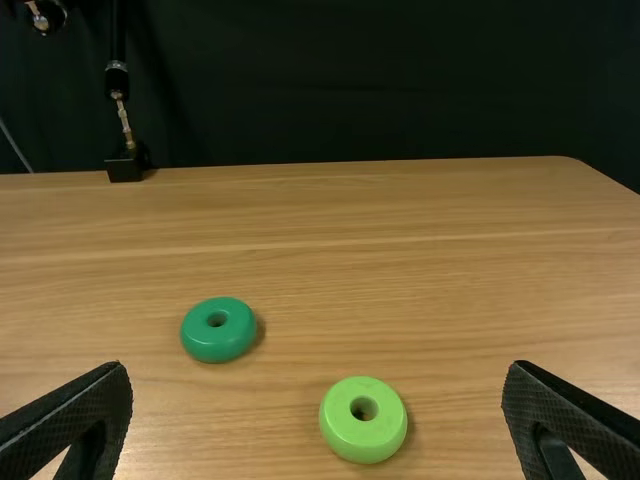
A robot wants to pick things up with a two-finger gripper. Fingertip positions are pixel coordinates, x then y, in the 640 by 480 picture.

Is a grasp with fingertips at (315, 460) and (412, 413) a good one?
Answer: Yes

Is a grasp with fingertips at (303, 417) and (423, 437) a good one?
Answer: Yes

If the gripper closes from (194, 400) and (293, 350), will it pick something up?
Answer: No

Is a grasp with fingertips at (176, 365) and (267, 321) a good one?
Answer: Yes

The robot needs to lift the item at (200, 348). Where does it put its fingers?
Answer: [[168, 348], [269, 323]]

